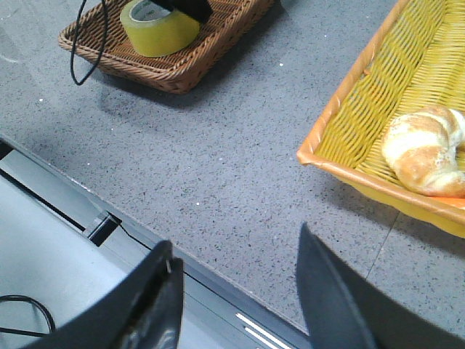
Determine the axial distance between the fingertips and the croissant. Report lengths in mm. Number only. 198
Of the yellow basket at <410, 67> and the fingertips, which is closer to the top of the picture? the yellow basket at <410, 67>
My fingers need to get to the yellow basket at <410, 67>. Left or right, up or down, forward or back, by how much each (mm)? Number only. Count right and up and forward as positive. [+206, +31, +341]
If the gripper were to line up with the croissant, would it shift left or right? right
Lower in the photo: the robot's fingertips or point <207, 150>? the robot's fingertips
